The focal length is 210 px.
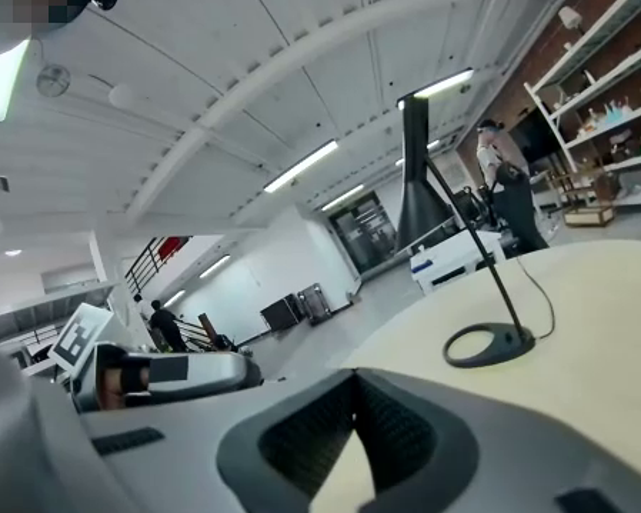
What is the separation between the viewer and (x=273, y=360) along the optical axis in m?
3.77

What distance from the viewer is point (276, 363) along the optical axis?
11.788 ft

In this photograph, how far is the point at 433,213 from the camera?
0.34 metres

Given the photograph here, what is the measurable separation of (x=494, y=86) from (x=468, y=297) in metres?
4.73

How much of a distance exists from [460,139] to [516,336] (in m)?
5.62

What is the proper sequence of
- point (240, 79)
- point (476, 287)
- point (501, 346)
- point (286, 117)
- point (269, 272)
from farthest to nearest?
point (269, 272) > point (286, 117) > point (240, 79) > point (476, 287) > point (501, 346)

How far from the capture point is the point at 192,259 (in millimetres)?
4658

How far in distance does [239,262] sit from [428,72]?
521.2 cm

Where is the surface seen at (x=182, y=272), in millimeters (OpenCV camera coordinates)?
(-3277, 347, 4781)

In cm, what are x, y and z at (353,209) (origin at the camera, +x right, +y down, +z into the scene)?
(71.7, -105.7, 470.2)

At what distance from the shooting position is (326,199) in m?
4.80

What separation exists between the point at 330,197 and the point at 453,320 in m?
4.50

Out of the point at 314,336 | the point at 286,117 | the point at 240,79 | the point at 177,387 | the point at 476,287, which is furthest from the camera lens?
the point at 314,336

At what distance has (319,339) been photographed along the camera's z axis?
3.81 meters

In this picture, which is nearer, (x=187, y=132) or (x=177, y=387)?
(x=177, y=387)

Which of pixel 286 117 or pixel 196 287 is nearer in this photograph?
pixel 286 117

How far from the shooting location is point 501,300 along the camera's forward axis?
0.46 m

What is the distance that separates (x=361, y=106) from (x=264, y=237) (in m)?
3.28

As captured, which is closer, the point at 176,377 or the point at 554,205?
the point at 176,377

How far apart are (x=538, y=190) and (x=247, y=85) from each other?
4999 mm

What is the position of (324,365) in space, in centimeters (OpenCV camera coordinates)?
(2.5, 139.7, 260.3)

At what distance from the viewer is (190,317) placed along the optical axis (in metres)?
5.41

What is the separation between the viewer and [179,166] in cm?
197.8
